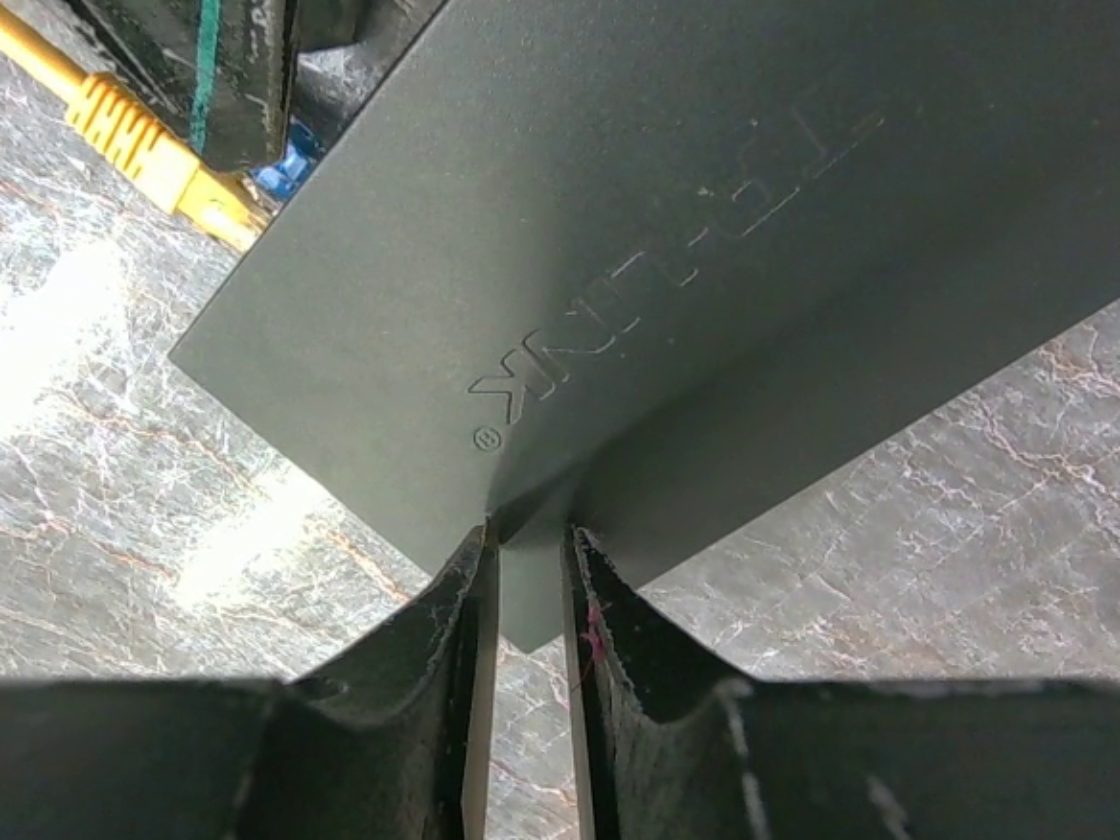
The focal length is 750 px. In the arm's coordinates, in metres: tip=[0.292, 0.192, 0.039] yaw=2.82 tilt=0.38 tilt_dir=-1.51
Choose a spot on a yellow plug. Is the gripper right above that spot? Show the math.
Yellow plug: pixel (110, 117)
Spot straight below the gripper: (532, 531)
Gap right in the picture ≈ -0.074 m
Gap up in the picture ≈ 0.077 m
Picture right, in the arm's axes = (cos(yaw), sin(yaw)) = (cos(2.82), sin(2.82)) = (-0.949, 0.316)
Picture up, in the arm's axes = (-sin(yaw), cos(yaw)) = (-0.316, -0.949)
Move = gap right × picture right + gap up × picture up = -0.074 × (-0.949, 0.316) + 0.077 × (-0.316, -0.949) = (0.046, -0.096) m
Goal = tip + move = (0.292, 0.192) + (0.046, -0.096) = (0.338, 0.096) m
Length of the move = √(0.046² + (-0.096)²) = 0.106 m
Lined up (within 0.02 m)? 0.106 ≥ 0.02, so no
